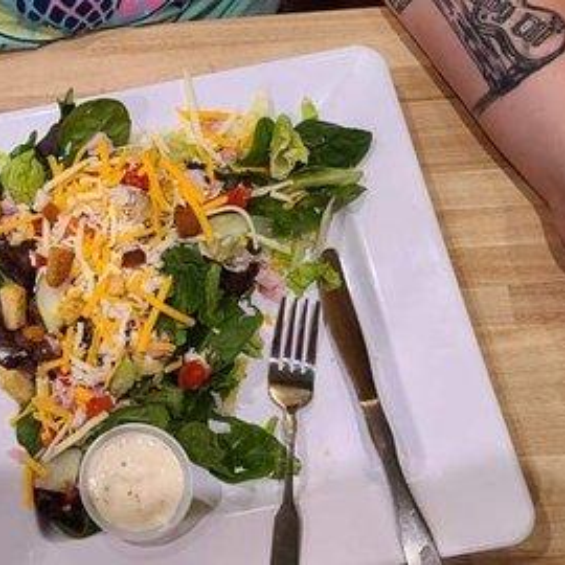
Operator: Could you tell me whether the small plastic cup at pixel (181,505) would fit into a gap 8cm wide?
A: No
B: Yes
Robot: B
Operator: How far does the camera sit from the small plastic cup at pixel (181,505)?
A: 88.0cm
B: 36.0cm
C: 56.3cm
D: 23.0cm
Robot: A
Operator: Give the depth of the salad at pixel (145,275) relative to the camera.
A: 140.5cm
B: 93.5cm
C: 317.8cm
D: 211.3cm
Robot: B
